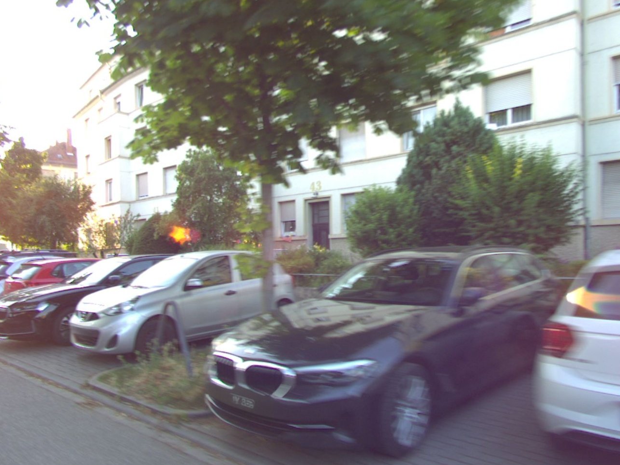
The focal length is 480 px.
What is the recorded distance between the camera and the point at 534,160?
1075 cm

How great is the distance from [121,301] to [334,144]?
3.62m

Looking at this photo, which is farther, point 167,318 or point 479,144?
point 479,144

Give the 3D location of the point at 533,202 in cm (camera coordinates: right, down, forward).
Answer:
(491, -63, 1045)

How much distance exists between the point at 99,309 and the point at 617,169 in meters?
14.3

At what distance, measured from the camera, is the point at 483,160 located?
1177 centimetres

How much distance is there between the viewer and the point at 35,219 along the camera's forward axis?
29.6 meters

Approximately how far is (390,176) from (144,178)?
19.8m

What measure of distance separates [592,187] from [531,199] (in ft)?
19.8

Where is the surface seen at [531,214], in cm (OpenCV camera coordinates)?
(474, -38, 1018)

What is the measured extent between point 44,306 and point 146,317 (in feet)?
8.13

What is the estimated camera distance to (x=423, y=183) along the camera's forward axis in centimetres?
1260

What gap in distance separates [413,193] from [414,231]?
3.76 ft

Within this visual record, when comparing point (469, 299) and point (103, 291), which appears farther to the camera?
point (103, 291)

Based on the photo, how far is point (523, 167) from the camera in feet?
36.9

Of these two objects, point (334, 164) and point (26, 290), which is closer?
point (334, 164)

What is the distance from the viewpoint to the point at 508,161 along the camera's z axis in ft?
36.4

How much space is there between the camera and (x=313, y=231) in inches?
888

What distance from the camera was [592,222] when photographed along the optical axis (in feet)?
46.6

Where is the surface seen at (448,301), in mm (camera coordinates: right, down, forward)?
(1203, 584, 4119)

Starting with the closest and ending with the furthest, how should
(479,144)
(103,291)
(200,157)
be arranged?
(103,291)
(479,144)
(200,157)

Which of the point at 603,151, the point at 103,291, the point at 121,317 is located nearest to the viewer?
the point at 121,317

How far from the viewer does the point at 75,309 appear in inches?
281
